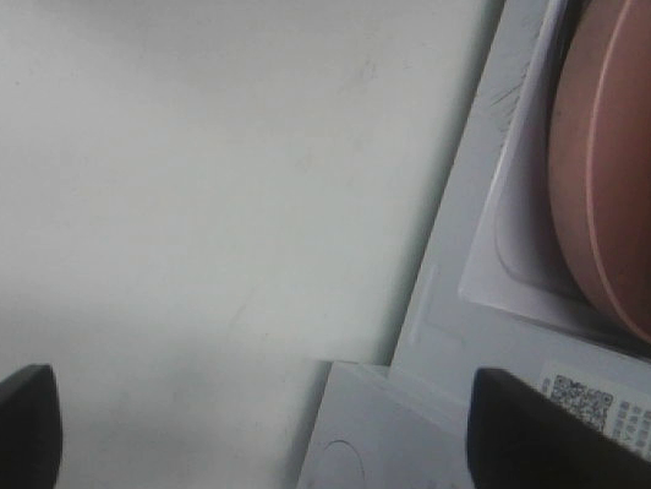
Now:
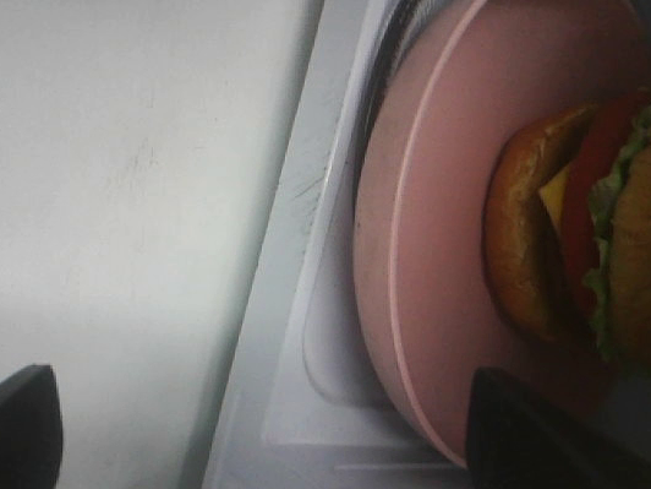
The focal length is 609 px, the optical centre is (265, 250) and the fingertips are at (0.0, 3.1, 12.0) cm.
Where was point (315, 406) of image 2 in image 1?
[503, 280]
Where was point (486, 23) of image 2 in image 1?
out of view
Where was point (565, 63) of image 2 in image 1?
out of view
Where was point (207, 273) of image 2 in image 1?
[407, 174]
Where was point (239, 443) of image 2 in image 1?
[436, 302]
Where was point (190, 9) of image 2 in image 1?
out of view
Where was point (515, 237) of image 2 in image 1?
out of view
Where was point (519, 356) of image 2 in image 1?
out of view
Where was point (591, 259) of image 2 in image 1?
out of view
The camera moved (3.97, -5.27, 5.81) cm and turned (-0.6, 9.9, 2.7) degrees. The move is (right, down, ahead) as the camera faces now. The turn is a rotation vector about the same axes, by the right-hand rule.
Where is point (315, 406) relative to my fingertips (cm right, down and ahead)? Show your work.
In image 1: (503, 280)
Lens distortion: small
Without the rotation = (503, 280) rotated by (0.6, -9.9, -2.7) degrees = (389, 264)
Shift in y = 264 - 406 = -142 px
Pixels from centre = 264 - 250 = 14 px
Depth = (focal length · move down - pixels from centre · move ahead) / shift = (609 · (-5.27) - 14 · 5.81) / (-142) = (-3209.43 - 81.34) / (-142) = -3290.77 / (-142) = 23.2 cm
Right of the camera = (x - centre x) · depth / focal length = (315 - 265) · 23.2 / 609 = 1.9 cm
Down from the camera = (y - centre y) · depth / focal length = (406 - 250) · 23.2 / 609 = 5.9 cm
From the fingertips = (right, down, depth) - fingertips = (1.9, 5.9, 23.2) - (0.0, 3.1, 12.0) = (1.9, 2.8, 11.2) cm
Would closing now pinch that exact spot? no
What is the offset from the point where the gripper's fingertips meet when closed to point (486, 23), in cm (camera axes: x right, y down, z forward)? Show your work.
In image 1: out of view, so can't triangulate
Depth by eye ≈ 24.8 cm
Right of the camera ≈ 8.9 cm
Down from the camera ≈ -9.1 cm
From the fingertips = (right, down, depth) - fingertips = (8.9, -9.1, 24.8) - (0.0, 3.1, 12.0) = (8.9, -12.2, 12.8) cm
Would closing now pinch that exact spot? no
